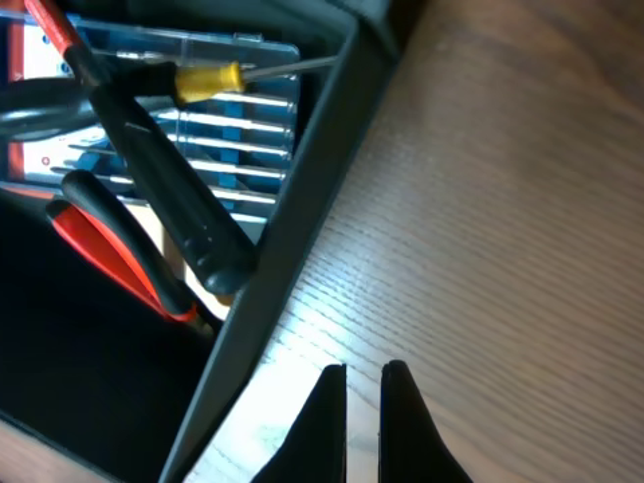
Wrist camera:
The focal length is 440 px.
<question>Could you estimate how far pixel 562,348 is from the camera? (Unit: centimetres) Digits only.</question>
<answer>19.2</answer>
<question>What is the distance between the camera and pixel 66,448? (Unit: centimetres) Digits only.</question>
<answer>16.6</answer>
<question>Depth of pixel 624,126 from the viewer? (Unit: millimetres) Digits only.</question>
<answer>162</answer>
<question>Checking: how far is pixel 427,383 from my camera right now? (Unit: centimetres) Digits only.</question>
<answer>21.3</answer>
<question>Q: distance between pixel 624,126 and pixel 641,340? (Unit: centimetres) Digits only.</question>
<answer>9.3</answer>
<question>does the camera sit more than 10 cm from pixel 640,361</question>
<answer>Yes.</answer>
